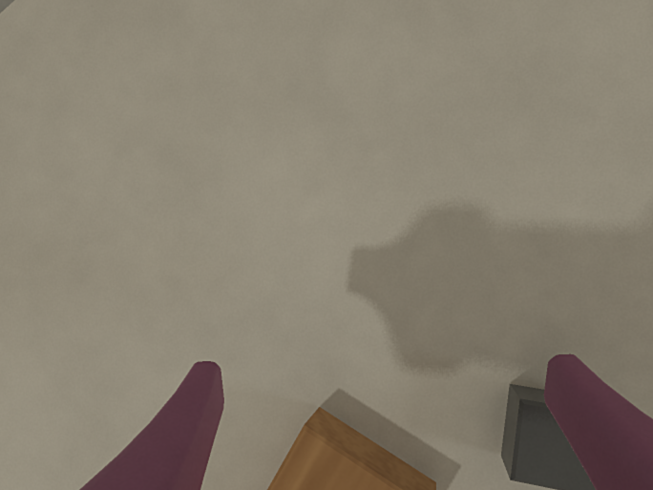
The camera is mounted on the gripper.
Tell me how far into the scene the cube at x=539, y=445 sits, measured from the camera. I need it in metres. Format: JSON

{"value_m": 0.157}

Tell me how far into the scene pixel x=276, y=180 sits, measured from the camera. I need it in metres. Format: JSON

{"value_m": 0.202}

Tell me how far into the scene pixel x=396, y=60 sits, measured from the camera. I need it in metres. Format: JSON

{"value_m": 0.195}

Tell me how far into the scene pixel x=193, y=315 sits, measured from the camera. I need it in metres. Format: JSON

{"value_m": 0.205}

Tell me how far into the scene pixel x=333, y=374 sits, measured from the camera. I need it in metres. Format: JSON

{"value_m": 0.194}

